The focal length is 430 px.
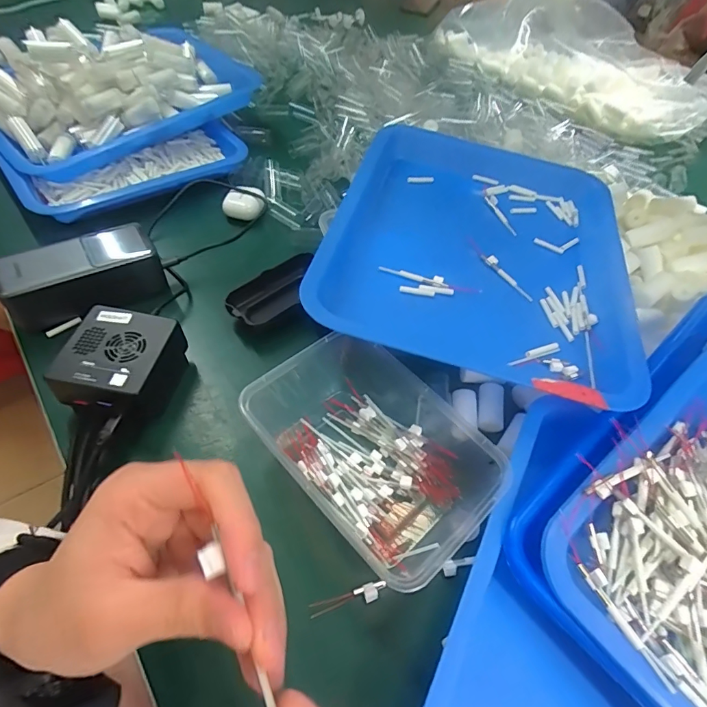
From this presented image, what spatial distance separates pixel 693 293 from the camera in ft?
1.291

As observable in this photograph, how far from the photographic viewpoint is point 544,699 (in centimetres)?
25.0

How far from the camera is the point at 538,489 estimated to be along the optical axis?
0.283 meters

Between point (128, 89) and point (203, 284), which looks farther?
point (128, 89)

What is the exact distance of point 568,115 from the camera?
724mm

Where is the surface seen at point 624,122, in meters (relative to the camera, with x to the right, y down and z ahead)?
(0.442, -0.376, 0.702)

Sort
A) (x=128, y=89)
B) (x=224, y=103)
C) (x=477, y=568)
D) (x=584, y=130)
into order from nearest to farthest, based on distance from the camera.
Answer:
(x=477, y=568), (x=128, y=89), (x=224, y=103), (x=584, y=130)

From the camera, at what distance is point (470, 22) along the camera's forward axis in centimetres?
83.8

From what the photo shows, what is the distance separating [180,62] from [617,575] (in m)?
0.719

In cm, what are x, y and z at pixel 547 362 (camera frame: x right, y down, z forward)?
(15.5, 0.7, 34.3)

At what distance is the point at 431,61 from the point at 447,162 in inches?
19.96

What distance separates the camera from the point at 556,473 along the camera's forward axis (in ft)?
0.950

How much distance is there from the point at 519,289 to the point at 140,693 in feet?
1.741

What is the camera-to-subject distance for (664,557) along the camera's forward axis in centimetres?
25.0

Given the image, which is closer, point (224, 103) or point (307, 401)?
point (307, 401)

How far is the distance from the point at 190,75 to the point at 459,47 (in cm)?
59.6

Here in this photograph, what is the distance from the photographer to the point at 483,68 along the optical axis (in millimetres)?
807

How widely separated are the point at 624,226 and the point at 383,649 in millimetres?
468

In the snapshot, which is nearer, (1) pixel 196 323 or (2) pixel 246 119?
(1) pixel 196 323

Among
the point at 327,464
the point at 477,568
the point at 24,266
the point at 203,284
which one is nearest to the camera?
the point at 477,568

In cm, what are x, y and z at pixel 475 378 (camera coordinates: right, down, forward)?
(11.1, 2.3, 39.3)

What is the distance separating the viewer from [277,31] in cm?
88.0

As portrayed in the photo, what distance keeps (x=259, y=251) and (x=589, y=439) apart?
37.2 cm
